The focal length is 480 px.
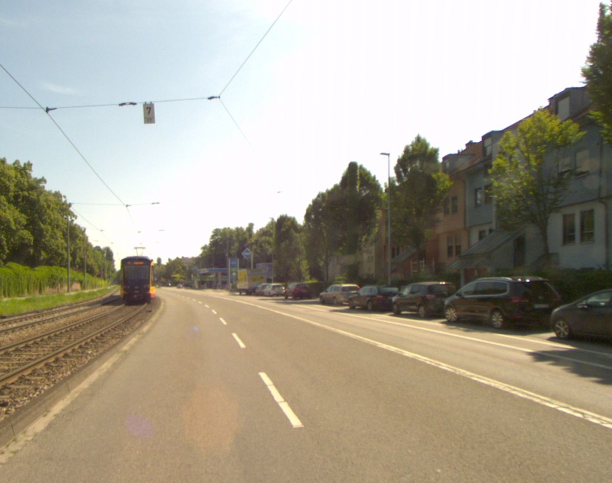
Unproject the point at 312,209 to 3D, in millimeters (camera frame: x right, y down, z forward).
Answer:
(158, -3121, 50094)

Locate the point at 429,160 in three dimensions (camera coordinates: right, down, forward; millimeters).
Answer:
(7502, -5074, 33559)

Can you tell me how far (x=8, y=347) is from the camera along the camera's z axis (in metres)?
11.4

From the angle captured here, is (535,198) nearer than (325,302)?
Yes

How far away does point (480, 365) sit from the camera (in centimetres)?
954

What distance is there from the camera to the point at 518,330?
1764cm

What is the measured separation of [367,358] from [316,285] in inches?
1590

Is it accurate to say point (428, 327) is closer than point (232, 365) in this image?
No

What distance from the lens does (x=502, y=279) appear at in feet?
75.3

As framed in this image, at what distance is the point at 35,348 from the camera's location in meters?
11.4

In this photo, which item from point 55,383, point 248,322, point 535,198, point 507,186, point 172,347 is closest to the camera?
point 55,383

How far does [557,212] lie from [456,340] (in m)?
15.6

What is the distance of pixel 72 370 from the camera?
8194 mm

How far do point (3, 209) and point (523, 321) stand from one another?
149 ft

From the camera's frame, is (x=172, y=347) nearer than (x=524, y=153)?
Yes

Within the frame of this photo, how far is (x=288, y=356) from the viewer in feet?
33.9

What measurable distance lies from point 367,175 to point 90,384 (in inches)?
1530

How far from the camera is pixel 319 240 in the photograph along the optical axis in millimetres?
50126

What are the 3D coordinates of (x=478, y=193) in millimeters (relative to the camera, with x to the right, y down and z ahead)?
(10535, -2892, 33571)

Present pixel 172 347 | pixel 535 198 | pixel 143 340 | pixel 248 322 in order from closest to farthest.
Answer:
pixel 172 347 < pixel 143 340 < pixel 248 322 < pixel 535 198

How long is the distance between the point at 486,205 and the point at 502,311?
53.1 ft

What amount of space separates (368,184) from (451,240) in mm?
9426

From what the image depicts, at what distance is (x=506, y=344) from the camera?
1397cm
